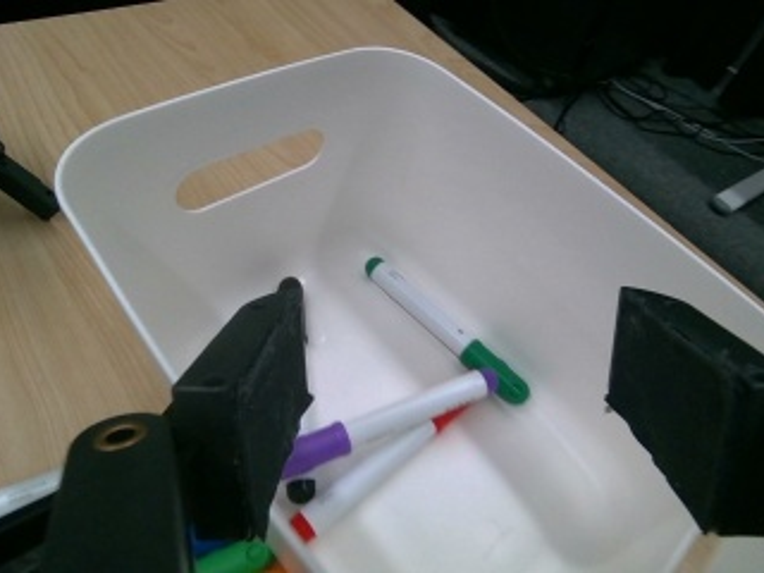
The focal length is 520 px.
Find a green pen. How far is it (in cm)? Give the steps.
Pixel: (476, 356)
Edge pixels: (370, 259), (525, 400)
Apparent span = √((525 − 370)² + (400 − 259)²) = 210 px
Physical span ≈ 13.4 cm
Distance = focal length × physical span ÷ apparent span = 520 × 13.4 ÷ 210 = 33.2 cm
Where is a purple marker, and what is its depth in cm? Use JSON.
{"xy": [325, 445], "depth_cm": 25.4}
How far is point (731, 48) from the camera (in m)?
1.917
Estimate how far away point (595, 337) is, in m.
0.268
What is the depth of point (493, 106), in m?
0.246
